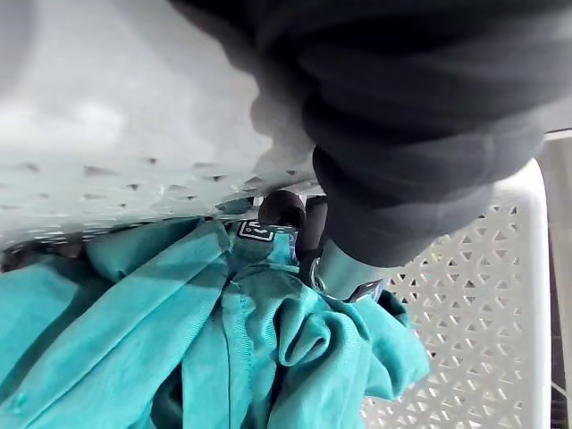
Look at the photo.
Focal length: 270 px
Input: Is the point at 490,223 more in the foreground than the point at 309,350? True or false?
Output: False.
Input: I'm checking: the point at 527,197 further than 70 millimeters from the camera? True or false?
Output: True.
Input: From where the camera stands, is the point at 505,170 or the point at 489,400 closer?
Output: The point at 505,170.
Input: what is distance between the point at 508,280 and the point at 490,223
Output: 37 millimeters.
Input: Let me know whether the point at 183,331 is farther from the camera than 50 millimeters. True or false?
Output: True.
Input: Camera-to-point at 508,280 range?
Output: 170 millimeters.
